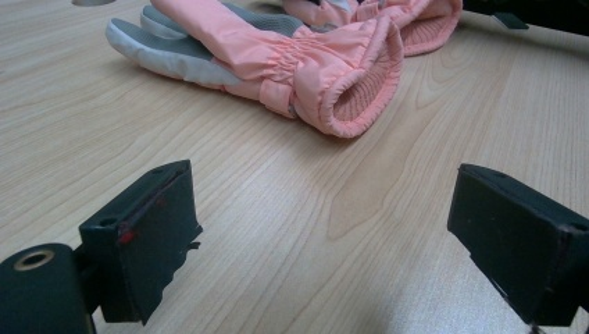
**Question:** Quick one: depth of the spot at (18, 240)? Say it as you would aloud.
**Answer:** One hundred thirty-three millimetres

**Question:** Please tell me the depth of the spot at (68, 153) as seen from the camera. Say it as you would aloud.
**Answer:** One hundred seventy-two millimetres

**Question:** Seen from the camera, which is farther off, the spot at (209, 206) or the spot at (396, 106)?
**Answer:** The spot at (396, 106)

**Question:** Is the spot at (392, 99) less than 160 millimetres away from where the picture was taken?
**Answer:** No

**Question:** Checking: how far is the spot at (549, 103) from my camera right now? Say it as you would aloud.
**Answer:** Two hundred twenty-four millimetres

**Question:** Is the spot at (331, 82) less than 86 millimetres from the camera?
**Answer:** No

